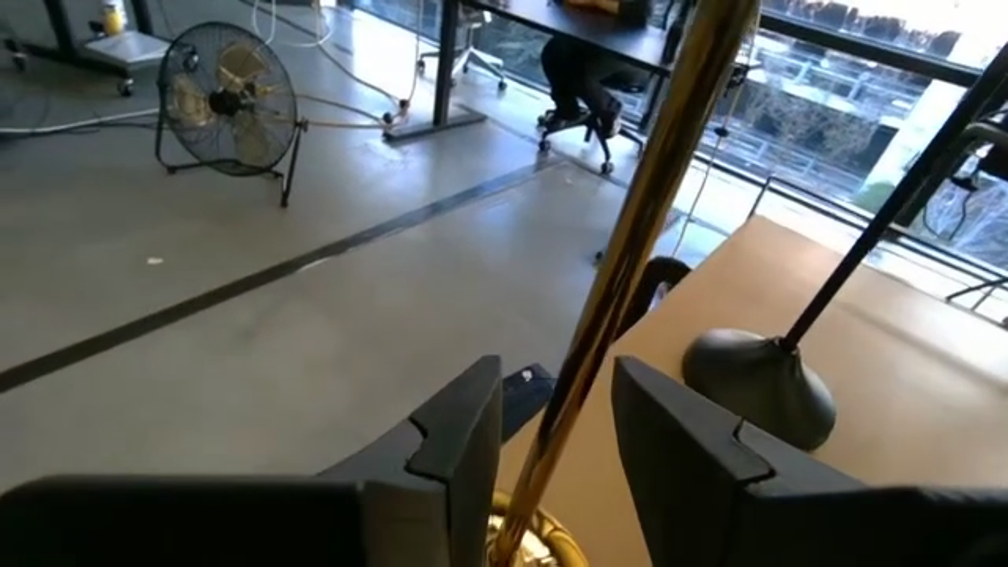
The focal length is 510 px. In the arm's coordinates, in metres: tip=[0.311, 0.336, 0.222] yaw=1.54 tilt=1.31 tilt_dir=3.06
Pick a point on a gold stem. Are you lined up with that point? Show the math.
Gold stem: at (659, 181)
Where the gripper would land if lowered straight down: (495, 556)
Gap right in the picture ≈ -0.001 m
Gap up in the picture ≈ -0.018 m, after correcting for the viewing angle (in raw pixels, the point is above the landing spot)
Picture right, in the arm's axes = (cos(yaw), sin(yaw)) = (cos(1.54), sin(1.54)) = (0.031, 1.000)
Picture up, in the arm's axes = (-sin(yaw), cos(yaw)) = (-1.000, 0.031)
Move = gap right * picture right + gap up * picture up = -0.001 * (0.031, 1.000) + (-0.018) * (-1.000, 0.031) = (0.018, -0.002) m
Goal = tip + move = (0.311, 0.336) + (0.018, -0.002) = (0.329, 0.334) m
Distance to move = sqrt(0.018^2 + (-0.002)^2) = 0.018 m
Lined up (within 0.02 m)? 0.018 < 0.02, so yes
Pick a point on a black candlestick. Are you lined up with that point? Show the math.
Black candlestick: at (747, 370)
Where the gripper would land if lowered straight down: (495, 556)
Gap right in the picture ≈ 0.106 m
Gap up in the picture ≈ 0.081 m
Picture right, in the arm's axes = (cos(yaw), sin(yaw)) = (cos(1.54), sin(1.54)) = (0.031, 1.000)
Picture up, in the arm's axes = (-sin(yaw), cos(yaw)) = (-1.000, 0.031)
Move = gap right * picture right + gap up * picture up = 0.106 * (0.031, 1.000) + 0.081 * (-1.000, 0.031) = (-0.078, 0.109) m
Goal = tip + move = (0.311, 0.336) + (-0.078, 0.109) = (0.233, 0.445) m
Distance to move = sqrt((-0.078)^2 + 0.109^2) = 0.134 m
Lined up (within 0.02 m)? 0.134 >= 0.02, so no
